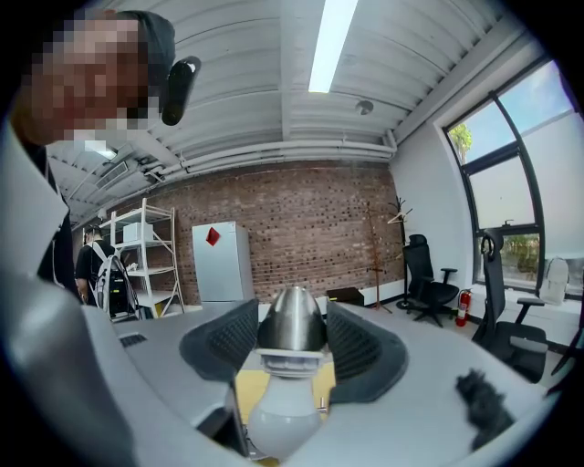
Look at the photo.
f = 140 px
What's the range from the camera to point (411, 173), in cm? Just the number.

173.2

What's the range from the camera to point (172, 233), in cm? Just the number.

179.8

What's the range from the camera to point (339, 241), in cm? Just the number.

203.7

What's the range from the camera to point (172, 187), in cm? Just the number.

195.6

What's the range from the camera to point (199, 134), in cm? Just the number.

153.4

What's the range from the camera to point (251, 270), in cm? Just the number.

191.4

